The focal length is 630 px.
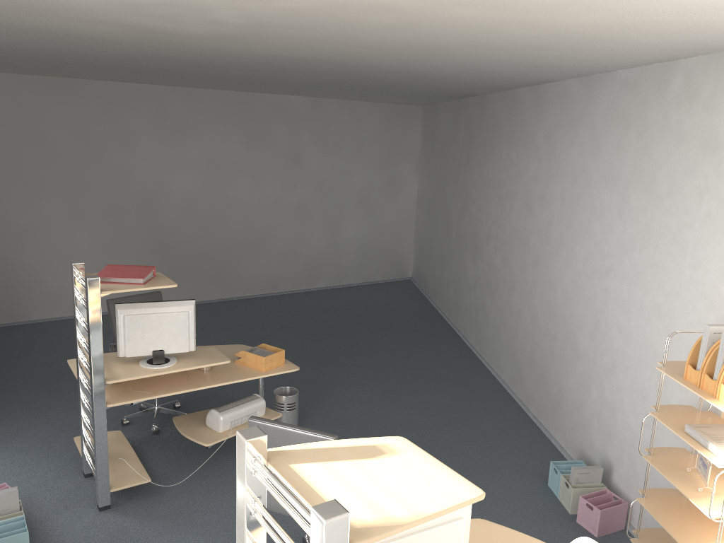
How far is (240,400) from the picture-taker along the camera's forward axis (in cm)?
483

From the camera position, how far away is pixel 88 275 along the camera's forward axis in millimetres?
4213

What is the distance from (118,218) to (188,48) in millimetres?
4538

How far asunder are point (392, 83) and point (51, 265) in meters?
4.81

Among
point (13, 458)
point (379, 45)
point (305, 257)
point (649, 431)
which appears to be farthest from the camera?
point (305, 257)

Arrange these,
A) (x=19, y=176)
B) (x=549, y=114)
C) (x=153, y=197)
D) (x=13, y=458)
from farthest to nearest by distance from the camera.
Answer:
(x=153, y=197) > (x=19, y=176) > (x=549, y=114) > (x=13, y=458)

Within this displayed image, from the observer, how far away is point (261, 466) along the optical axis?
1.87 metres

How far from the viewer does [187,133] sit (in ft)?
27.8

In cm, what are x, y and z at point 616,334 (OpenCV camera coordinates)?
(178, 44, 438)

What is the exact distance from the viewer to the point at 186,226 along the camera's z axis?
8713 millimetres

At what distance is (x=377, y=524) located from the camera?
165cm

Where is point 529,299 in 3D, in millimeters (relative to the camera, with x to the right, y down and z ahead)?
(1578, 264, 5917)

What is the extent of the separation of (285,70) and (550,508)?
4.06 metres

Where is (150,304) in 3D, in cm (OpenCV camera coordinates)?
(-143, 22, 424)

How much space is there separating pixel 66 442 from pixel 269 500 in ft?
8.05

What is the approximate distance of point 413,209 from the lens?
10911 millimetres

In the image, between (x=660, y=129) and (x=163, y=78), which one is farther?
(x=163, y=78)

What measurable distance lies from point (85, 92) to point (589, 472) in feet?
22.9

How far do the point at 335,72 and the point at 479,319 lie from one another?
134 inches

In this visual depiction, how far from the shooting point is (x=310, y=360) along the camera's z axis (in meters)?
6.96

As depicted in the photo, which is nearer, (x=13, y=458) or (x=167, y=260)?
(x=13, y=458)

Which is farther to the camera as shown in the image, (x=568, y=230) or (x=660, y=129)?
(x=568, y=230)

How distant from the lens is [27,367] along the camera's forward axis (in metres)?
6.43
